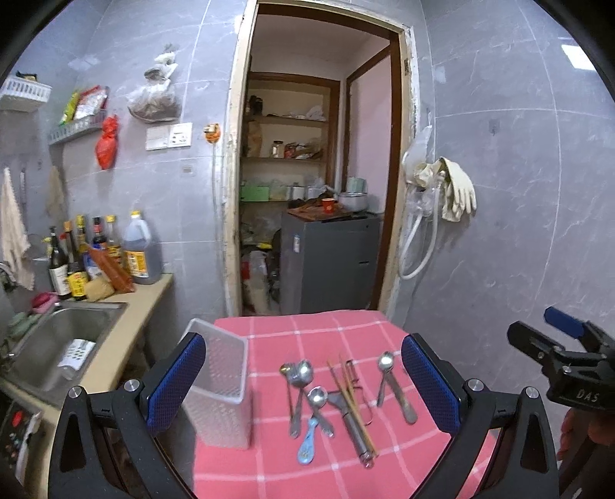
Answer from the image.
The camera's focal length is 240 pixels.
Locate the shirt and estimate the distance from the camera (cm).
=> No shirt in view, so I can't say.
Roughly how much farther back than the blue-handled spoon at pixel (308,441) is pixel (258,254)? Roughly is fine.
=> Looks like 155cm.
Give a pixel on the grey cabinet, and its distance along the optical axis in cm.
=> (330,261), 134cm
